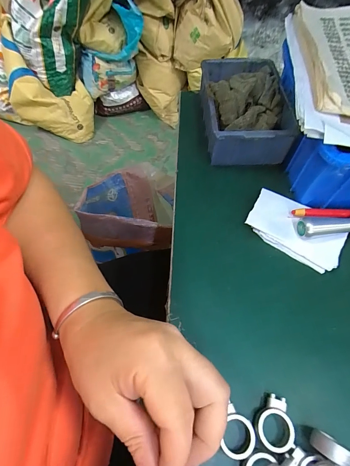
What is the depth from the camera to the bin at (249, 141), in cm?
32.1
